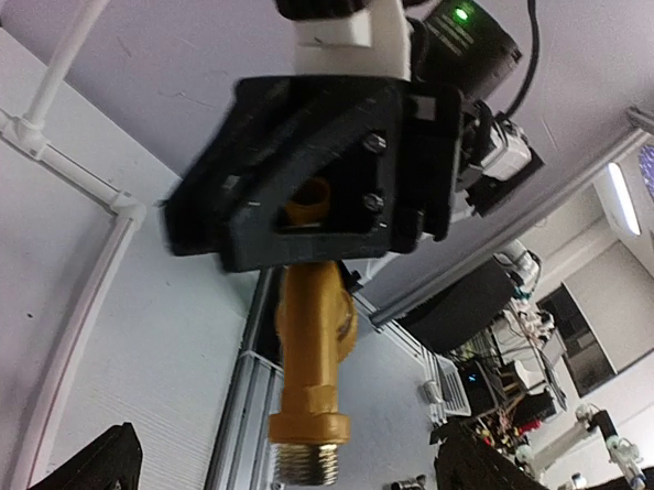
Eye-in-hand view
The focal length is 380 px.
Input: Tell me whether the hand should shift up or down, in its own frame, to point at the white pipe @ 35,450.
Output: down
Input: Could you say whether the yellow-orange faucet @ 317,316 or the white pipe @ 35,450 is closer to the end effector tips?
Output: the yellow-orange faucet
